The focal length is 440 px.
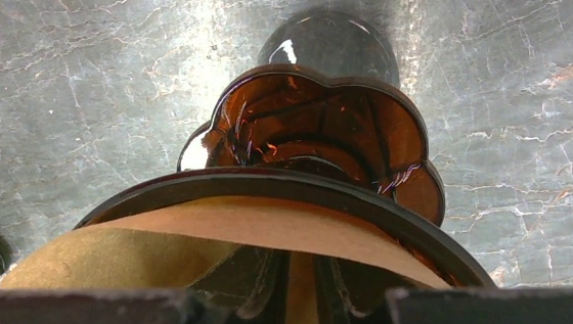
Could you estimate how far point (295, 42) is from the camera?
0.27 m

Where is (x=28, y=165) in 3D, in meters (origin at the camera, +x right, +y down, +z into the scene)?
(-0.201, 0.002, 0.352)

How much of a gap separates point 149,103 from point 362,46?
15.0cm

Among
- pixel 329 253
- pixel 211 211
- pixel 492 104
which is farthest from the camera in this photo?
pixel 492 104

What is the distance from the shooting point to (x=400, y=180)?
0.15 metres

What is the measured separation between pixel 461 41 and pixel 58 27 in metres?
0.26

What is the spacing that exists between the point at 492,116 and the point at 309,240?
8.74 inches

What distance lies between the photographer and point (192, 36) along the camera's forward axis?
28.0cm

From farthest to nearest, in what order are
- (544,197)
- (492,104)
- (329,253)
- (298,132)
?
(544,197) → (492,104) → (298,132) → (329,253)

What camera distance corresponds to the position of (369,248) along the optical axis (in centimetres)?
9.9

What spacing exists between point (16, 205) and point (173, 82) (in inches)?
7.49

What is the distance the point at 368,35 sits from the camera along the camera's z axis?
0.26 metres

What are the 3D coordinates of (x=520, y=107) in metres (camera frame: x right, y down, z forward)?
(0.147, -0.034, 0.268)

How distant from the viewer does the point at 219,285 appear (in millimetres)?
78

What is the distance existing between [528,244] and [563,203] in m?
0.04

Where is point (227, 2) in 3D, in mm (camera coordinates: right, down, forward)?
(-35, -96, 266)

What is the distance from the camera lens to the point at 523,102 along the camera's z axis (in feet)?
0.87

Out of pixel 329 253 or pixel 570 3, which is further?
pixel 570 3

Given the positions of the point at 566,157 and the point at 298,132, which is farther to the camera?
the point at 566,157

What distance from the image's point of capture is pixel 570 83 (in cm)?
25.6

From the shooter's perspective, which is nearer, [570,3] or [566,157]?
[570,3]

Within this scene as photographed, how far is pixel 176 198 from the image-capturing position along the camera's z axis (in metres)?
0.12

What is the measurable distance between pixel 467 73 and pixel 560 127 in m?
0.07
